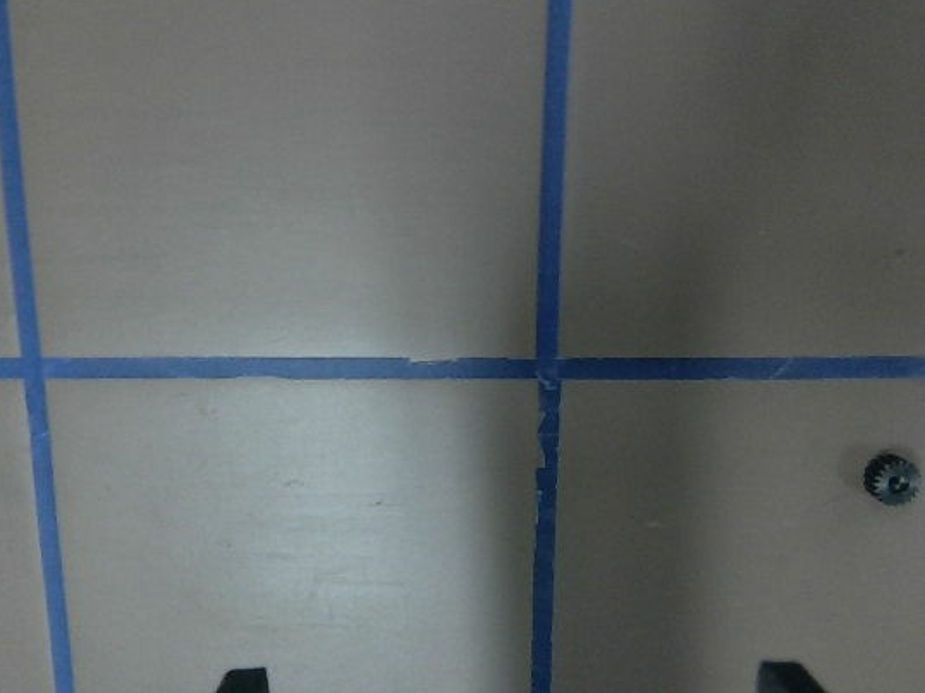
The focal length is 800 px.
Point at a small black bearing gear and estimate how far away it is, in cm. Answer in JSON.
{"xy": [891, 478], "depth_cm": 36.1}
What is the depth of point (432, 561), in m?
0.38
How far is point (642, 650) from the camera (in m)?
0.39
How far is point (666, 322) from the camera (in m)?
0.36
